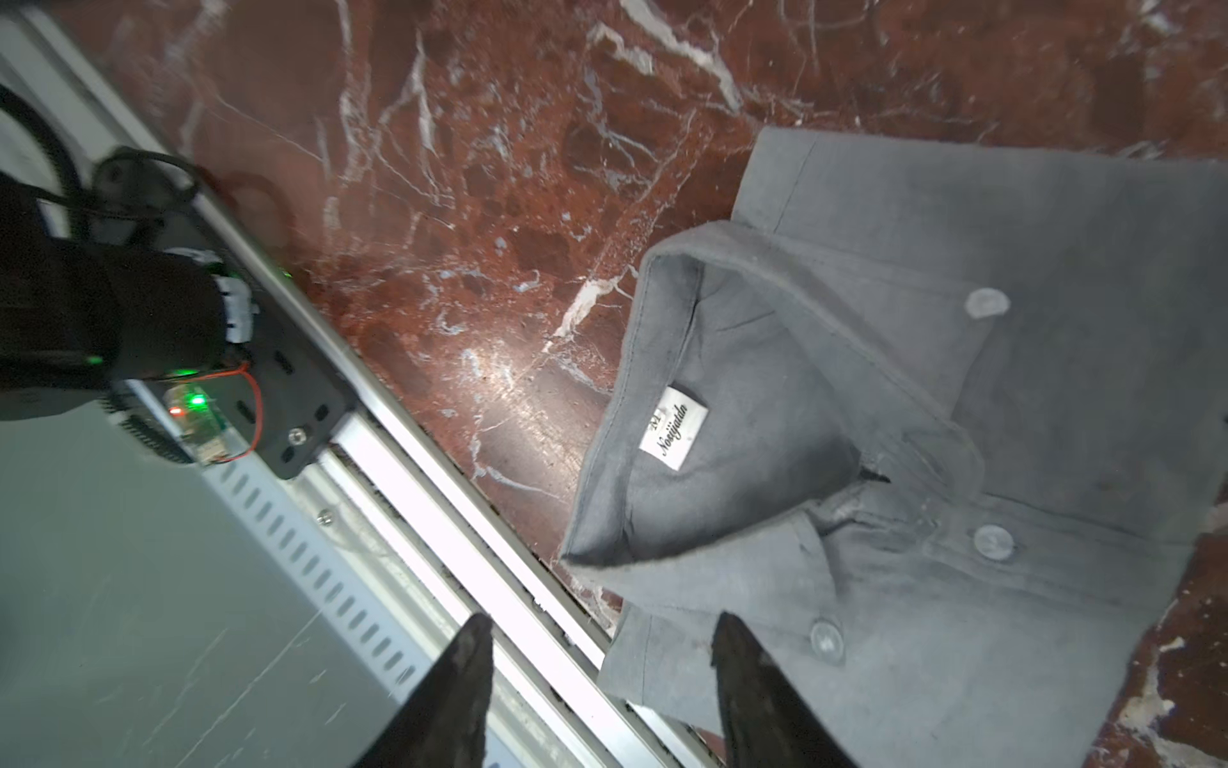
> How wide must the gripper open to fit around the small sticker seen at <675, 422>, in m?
About 0.022 metres across.
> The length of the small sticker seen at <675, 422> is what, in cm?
Probably 3.1 centimetres.
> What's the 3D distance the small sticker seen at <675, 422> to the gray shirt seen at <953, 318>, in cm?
roughly 11.1 centimetres
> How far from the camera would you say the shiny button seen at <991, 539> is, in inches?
Roughly 6.4 inches from the viewpoint.
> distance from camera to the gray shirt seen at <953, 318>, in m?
0.158 metres, roughly.
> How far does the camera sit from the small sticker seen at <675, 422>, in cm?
About 20.2 centimetres.
